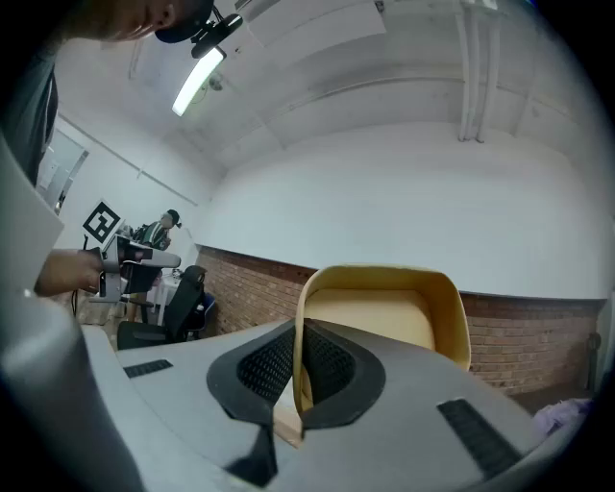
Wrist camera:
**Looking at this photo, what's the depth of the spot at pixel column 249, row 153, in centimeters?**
226.3 centimeters

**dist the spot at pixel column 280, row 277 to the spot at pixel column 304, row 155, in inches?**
59.6 inches

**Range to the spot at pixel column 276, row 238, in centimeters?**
135.4 centimeters

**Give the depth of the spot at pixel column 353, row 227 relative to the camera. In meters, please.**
1.031 meters

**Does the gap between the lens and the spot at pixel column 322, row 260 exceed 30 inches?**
Yes

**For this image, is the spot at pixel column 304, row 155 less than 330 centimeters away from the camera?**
Yes

